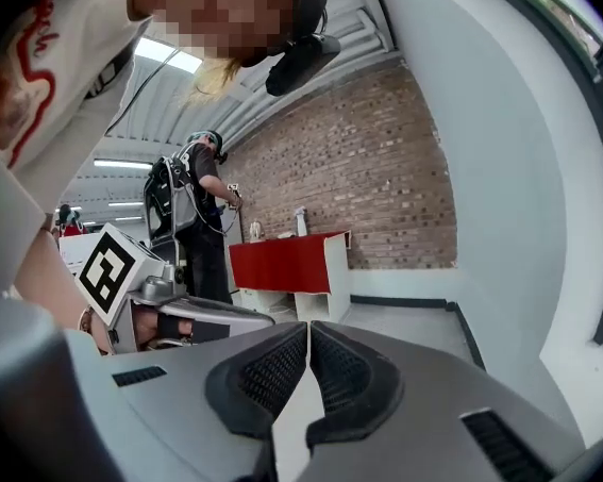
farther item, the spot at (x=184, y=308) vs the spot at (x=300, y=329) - the spot at (x=184, y=308)
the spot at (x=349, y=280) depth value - 1.59 meters
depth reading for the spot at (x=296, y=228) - 1.98 meters
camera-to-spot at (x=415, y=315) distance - 1.10 meters
